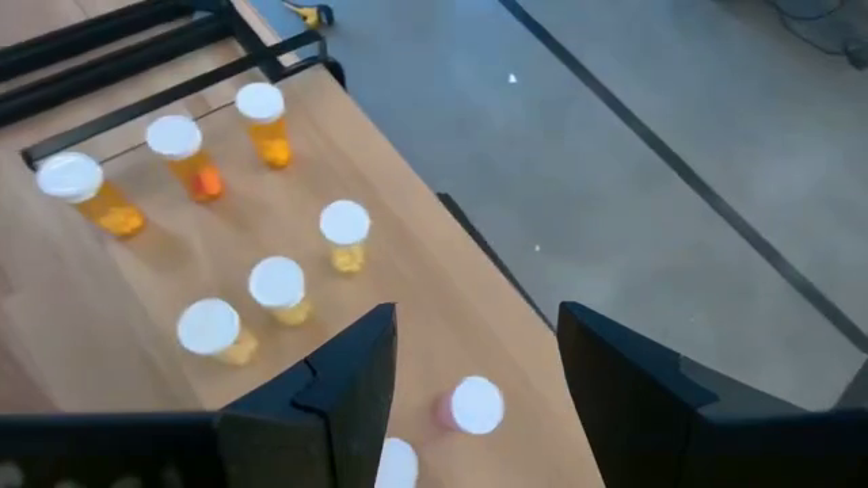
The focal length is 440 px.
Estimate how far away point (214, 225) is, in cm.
28.7
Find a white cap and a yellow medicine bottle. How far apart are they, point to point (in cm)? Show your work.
White cap: pixel (71, 171), depth ≈ 22.5 cm
Yellow medicine bottle: pixel (172, 137), depth ≈ 24.2 cm
Offset across the image ≈ 4.8 cm
Depth offset = 24.2 - 22.5 = 1.7 cm
Distance = sqrt(offset across the image^2 + depth offset^2) = sqrt(4.8^2 + 1.7^2) = 5.1 cm
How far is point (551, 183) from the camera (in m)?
1.548
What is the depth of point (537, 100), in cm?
168.6
